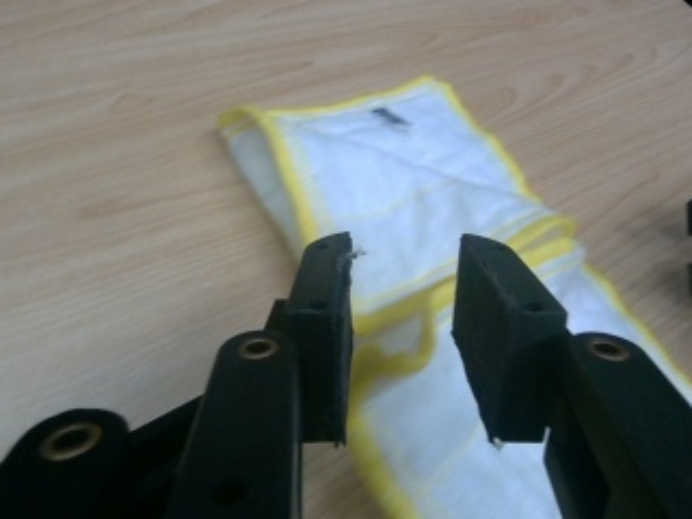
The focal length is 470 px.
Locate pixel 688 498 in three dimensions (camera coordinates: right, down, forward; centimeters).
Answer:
(3.4, 2.4, 4.5)

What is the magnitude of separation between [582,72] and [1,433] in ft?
1.25

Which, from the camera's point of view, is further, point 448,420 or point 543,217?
point 543,217

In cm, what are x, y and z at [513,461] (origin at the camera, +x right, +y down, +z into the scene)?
(6.1, 7.4, 16.9)

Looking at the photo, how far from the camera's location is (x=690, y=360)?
21.8cm

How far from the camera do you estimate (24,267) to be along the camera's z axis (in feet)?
0.60

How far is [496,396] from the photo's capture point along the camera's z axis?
7.9 cm

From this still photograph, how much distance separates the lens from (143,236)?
19.9cm

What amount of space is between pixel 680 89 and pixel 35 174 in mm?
419

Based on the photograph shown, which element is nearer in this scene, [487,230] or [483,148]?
[487,230]

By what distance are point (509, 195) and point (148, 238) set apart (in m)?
0.16

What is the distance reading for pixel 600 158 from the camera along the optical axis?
282mm

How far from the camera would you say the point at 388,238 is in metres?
0.19

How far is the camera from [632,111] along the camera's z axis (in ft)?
1.03

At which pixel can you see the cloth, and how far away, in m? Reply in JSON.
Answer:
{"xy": [411, 182], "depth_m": 0.209}

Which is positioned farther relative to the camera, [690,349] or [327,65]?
[327,65]

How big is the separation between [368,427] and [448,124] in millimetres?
177

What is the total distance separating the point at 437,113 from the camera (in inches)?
10.58
